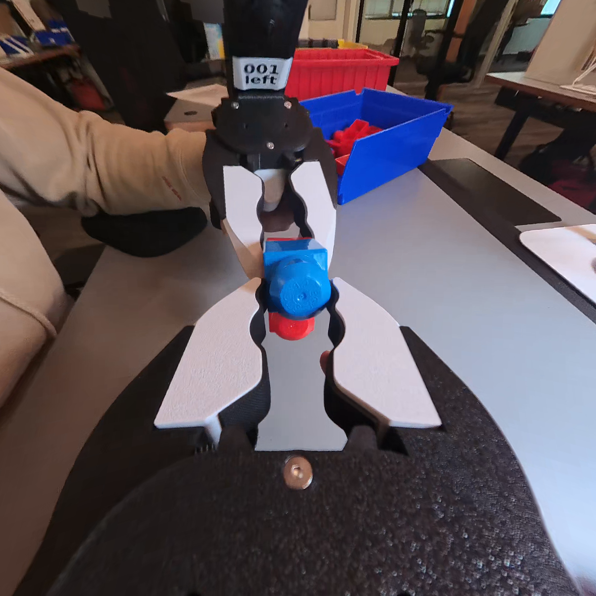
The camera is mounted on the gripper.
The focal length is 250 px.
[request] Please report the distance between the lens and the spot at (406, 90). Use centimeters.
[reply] 385.6
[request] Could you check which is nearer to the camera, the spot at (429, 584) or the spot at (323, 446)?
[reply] spot at (429, 584)
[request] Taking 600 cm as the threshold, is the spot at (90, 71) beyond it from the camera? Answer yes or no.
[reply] no
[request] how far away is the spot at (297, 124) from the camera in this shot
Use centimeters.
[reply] 19.1
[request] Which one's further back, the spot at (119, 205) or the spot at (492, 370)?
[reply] spot at (119, 205)
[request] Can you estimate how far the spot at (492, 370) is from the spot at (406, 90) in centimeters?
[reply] 510.1
